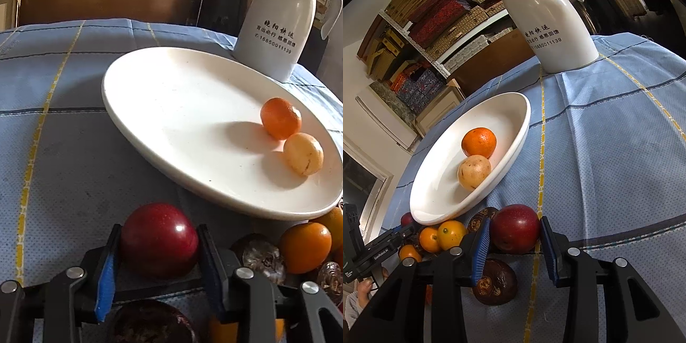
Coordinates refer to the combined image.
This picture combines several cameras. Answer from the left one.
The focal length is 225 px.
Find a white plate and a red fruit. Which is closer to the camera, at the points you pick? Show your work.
White plate: at (180, 111), depth ≈ 21.4 cm
Red fruit: at (158, 253), depth ≈ 9.5 cm
Comparison: 9.5 < 21.4
Closer to the camera: red fruit
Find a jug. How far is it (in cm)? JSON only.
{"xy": [278, 19], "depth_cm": 29.7}
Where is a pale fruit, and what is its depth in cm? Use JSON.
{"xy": [303, 154], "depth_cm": 17.2}
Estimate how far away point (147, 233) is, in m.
0.096
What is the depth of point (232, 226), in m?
0.148
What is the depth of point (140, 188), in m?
0.155
